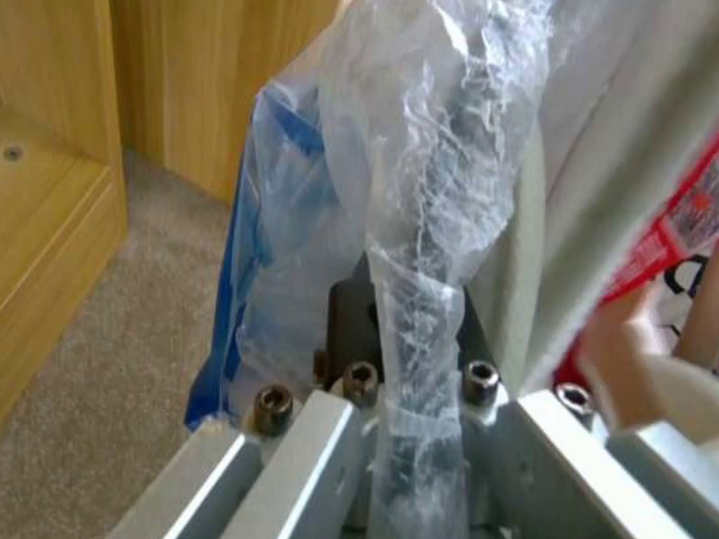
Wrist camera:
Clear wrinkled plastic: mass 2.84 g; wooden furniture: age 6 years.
Quick one: depth of the crinkly translucent bag near (424,221)? Round it. 4 inches
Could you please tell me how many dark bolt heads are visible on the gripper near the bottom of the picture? There are four dark bolt heads visible on the gripper.
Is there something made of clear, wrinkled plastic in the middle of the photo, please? Yes, there is clear, wrinkled plastic in the middle of the photo.
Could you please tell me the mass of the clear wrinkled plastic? 2.84 g
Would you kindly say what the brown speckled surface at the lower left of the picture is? It appears to be a carpeted floor.
